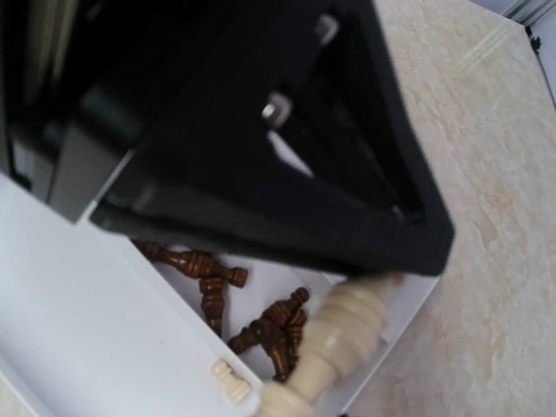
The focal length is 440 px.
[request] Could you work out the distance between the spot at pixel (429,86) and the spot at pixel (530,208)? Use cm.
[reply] 17.2 cm
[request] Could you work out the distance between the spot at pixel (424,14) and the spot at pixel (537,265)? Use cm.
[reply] 31.5 cm
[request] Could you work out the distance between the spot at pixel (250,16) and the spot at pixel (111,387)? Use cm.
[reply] 24.8 cm
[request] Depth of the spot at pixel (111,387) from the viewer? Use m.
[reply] 0.248 m
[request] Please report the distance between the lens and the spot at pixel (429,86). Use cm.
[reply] 44.6 cm
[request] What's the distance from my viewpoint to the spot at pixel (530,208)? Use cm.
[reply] 44.0 cm
